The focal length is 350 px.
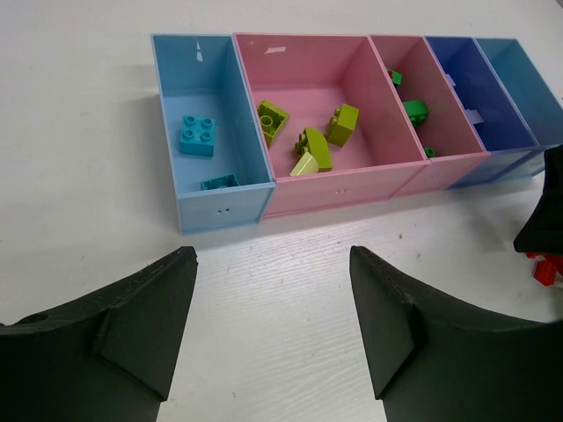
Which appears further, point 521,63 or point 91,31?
point 521,63

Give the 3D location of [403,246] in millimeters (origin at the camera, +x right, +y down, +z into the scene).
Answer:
(123, 31, 353)

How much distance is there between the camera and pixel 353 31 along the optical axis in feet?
1.57

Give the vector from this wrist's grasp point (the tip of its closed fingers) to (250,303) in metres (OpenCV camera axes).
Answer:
(-0.023, 0.059, 0.144)

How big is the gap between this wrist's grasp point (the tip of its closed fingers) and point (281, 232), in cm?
17.8

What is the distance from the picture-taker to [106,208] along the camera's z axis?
0.30 meters

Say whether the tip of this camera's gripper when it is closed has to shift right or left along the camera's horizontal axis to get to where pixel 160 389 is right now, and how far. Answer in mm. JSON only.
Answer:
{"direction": "left", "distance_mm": 33}

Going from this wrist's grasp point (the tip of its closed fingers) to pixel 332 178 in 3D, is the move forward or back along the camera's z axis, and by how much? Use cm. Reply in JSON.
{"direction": "forward", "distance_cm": 13.4}

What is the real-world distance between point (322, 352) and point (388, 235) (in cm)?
13.7

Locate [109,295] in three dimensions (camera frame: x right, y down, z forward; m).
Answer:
(-0.046, 0.021, 0.091)

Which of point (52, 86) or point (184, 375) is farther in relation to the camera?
point (52, 86)

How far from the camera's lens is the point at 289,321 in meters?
0.29

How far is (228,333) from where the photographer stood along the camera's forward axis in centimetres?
27.9

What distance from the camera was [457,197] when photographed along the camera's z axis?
0.40 m

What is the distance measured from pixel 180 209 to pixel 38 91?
0.681ft

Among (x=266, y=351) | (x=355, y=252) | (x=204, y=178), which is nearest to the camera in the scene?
(x=355, y=252)

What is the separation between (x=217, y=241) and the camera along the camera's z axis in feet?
1.01

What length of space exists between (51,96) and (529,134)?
491mm

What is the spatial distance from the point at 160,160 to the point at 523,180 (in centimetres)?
43.8

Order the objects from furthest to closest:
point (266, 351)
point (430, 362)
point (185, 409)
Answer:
point (266, 351), point (185, 409), point (430, 362)

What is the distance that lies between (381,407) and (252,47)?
1.077 ft

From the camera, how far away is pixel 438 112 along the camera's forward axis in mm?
383

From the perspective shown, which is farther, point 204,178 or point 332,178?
point 204,178

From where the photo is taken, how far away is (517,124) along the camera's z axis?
1.237 feet

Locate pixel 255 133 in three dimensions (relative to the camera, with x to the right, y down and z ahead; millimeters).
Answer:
(-24, -69, 286)

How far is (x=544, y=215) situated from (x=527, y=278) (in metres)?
0.08

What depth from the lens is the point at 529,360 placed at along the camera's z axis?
0.147 ft
